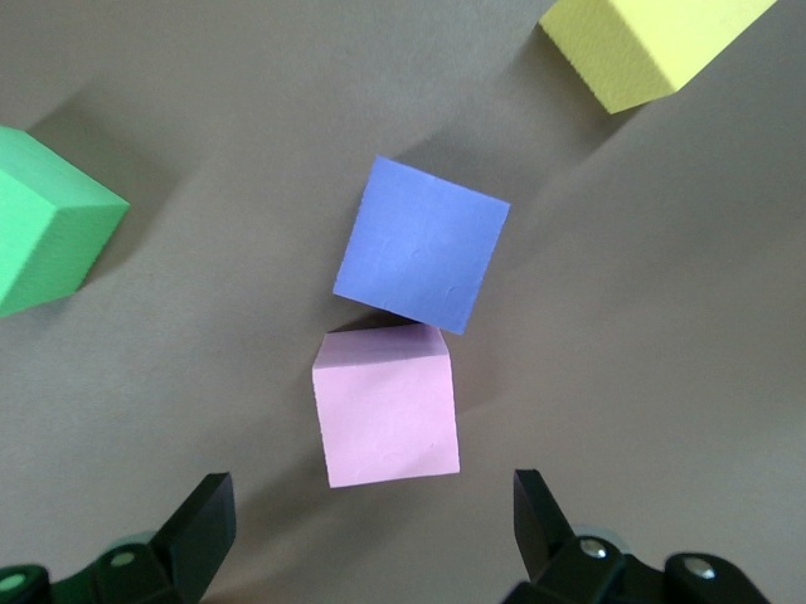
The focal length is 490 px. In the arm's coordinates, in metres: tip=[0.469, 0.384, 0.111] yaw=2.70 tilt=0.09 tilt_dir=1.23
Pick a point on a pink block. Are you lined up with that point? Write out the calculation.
Pink block: pixel (382, 380)
Going straight down, the gripper lands at: (379, 417)
Error right in the picture ≈ 0.002 m
Error up in the picture ≈ 0.017 m
Picture right, in the arm's axes = (cos(yaw), sin(yaw)) = (cos(2.70), sin(2.70)) = (-0.904, 0.427)
Picture up, in the arm's axes = (-sin(yaw), cos(yaw)) = (-0.427, -0.904)
Move = error right × picture right + error up × picture up = 0.002 × (-0.904, 0.427) + 0.017 × (-0.427, -0.904) = (-0.009, -0.015) m
New position = tip + move = (0.469, 0.384) + (-0.009, -0.015) = (0.460, 0.369) m
Length of the move = √((-0.009)² + (-0.015)²) = 0.017 m
Lined up (within 0.02 m)? 0.017 < 0.02, so yes
